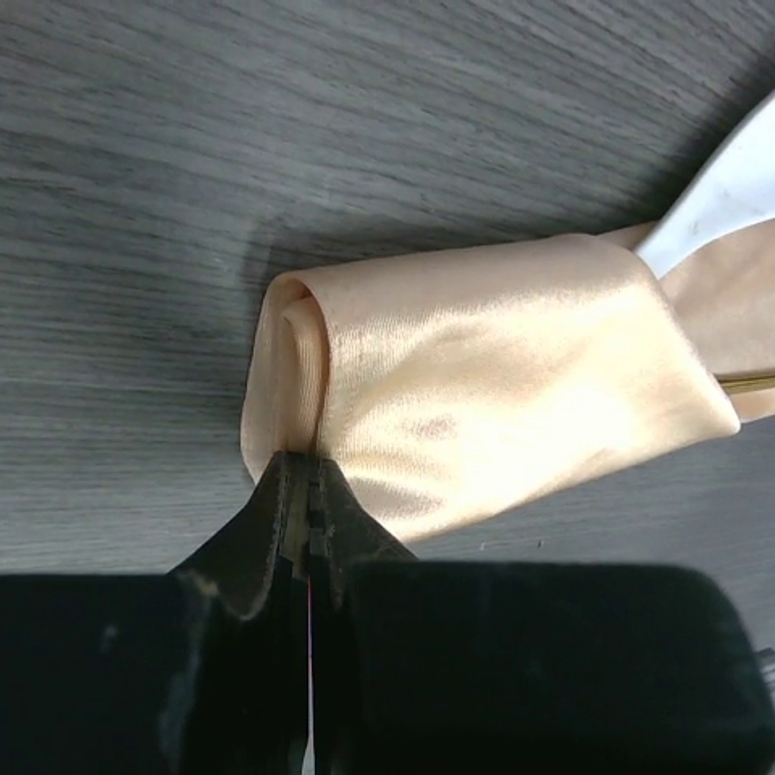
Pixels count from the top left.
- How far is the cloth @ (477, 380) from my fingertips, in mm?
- 45 mm
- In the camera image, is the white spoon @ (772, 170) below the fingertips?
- no
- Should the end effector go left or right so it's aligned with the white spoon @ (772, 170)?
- right
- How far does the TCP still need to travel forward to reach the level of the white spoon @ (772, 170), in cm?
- 7 cm
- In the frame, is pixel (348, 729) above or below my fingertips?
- below
